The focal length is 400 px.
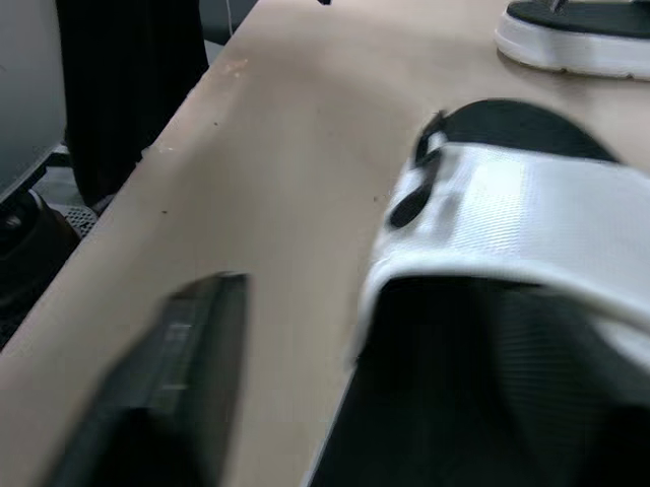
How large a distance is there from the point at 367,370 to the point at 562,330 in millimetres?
66

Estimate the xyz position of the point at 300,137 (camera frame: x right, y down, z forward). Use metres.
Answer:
(-0.015, -0.061, 0.221)

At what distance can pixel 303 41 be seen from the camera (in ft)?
1.020

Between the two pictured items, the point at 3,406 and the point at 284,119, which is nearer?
the point at 3,406

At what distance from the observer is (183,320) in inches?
2.74

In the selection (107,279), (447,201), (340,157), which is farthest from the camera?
(340,157)

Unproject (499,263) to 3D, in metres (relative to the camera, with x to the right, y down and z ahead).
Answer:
(0.039, 0.004, 0.088)

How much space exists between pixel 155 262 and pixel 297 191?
0.071 m

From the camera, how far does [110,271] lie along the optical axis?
0.153 metres

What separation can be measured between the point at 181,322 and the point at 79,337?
0.293 ft

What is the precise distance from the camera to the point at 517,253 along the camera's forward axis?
9.1cm

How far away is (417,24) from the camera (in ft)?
1.076

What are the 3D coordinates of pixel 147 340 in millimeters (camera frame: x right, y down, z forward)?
(-30, 16, 66)

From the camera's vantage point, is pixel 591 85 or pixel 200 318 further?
pixel 591 85

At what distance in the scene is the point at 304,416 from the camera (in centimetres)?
11.8

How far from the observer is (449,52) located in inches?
11.57

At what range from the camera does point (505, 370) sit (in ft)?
0.281

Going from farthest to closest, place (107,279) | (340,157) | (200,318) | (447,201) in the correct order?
1. (340,157)
2. (107,279)
3. (447,201)
4. (200,318)

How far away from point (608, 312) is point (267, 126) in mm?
193

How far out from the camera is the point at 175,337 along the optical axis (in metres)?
0.066

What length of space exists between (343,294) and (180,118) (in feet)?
0.511
